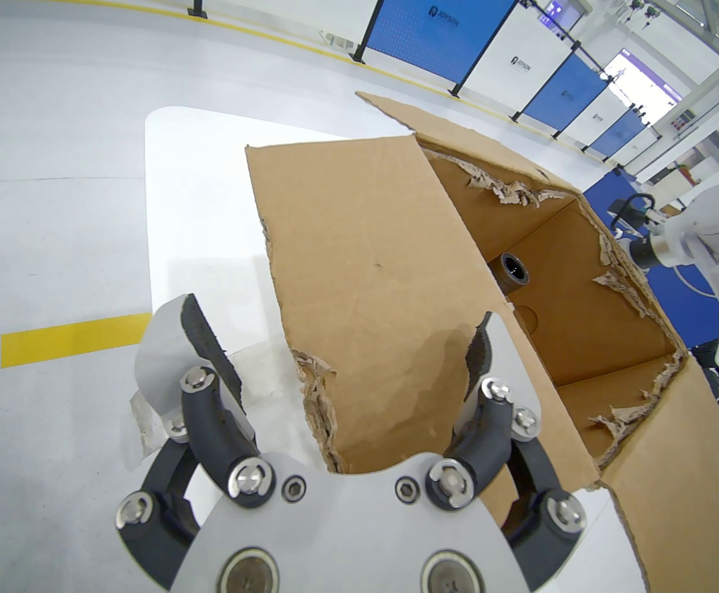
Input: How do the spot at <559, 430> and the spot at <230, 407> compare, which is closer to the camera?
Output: spot at <230, 407>
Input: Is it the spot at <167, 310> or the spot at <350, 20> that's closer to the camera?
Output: spot at <167, 310>
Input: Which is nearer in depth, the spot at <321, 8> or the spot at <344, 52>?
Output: spot at <321, 8>
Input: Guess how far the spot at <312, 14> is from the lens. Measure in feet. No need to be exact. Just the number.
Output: 7
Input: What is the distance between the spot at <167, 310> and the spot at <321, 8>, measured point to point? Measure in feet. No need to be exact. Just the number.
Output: 11
